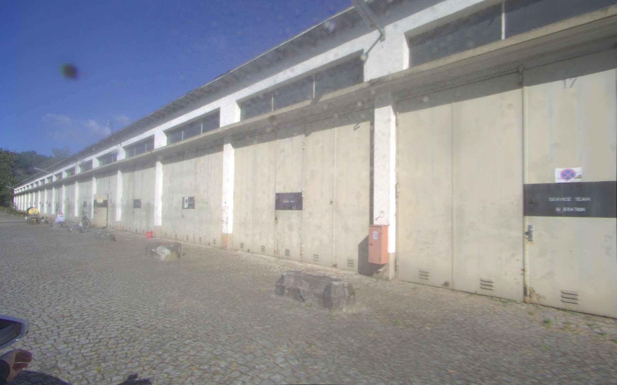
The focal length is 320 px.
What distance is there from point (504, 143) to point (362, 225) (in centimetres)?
308

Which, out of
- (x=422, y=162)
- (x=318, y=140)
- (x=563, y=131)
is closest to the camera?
(x=563, y=131)

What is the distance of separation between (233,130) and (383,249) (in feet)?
21.5

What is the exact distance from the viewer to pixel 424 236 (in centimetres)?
601

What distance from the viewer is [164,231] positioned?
1444cm

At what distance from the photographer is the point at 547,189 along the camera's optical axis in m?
4.72

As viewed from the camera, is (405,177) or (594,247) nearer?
(594,247)

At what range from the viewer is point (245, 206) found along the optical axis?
33.1ft

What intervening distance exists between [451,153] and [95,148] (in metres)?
24.5

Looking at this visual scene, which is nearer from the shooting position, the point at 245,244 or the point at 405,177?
the point at 405,177

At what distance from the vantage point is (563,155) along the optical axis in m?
4.62

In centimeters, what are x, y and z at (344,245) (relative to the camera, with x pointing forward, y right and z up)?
(729, 83, -104)

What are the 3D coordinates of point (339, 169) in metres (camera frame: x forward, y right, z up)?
(7.52, 0.72, 0.67)

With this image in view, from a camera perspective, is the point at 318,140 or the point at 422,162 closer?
the point at 422,162

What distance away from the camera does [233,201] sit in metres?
10.7

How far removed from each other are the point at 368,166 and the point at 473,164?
7.01 ft

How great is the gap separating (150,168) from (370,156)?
13.0 metres

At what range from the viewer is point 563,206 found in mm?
4598

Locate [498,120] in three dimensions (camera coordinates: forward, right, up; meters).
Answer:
(5.21, 3.14, 1.24)

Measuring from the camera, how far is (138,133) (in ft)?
55.5

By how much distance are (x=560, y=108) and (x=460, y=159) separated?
153cm

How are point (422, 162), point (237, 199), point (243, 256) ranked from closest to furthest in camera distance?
point (422, 162)
point (243, 256)
point (237, 199)

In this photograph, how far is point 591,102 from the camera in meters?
4.43
